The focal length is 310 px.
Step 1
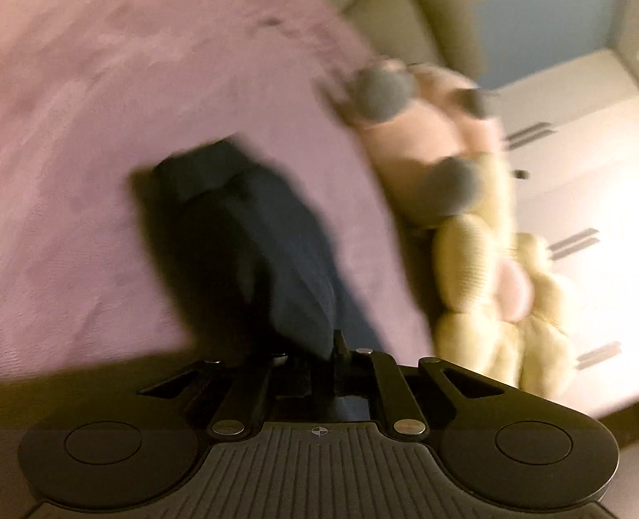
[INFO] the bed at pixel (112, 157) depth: 5.2 inches
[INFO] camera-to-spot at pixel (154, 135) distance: 6.3 inches
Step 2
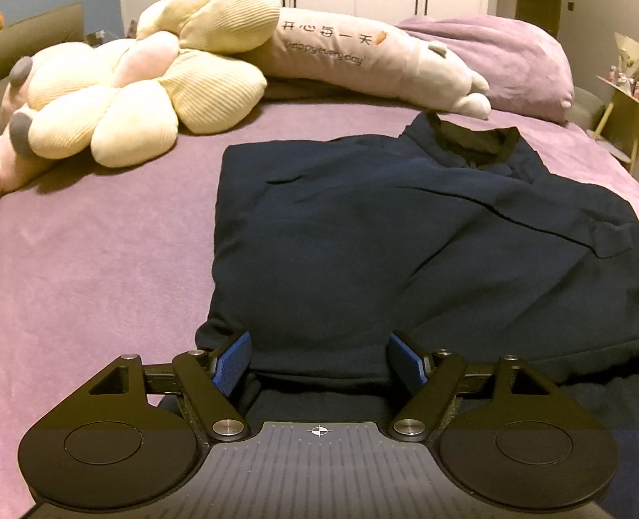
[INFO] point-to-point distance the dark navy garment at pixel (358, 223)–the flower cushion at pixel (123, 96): 17.8 inches
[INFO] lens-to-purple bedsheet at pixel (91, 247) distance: 10.0 inches
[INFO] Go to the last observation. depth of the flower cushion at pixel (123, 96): 14.4 inches
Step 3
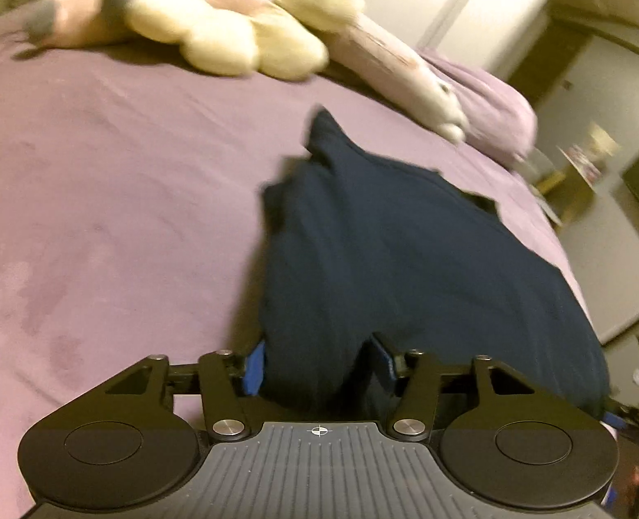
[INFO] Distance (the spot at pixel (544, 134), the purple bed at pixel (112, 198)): 128.7 inches
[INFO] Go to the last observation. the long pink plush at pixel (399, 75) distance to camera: 23.5 inches
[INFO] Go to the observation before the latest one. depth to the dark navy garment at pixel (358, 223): 6.8 inches
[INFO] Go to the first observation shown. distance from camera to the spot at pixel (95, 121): 4.9 inches
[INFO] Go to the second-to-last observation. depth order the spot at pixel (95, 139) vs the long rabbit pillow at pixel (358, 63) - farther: The long rabbit pillow at pixel (358, 63)
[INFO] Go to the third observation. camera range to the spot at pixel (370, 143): 19.5 inches
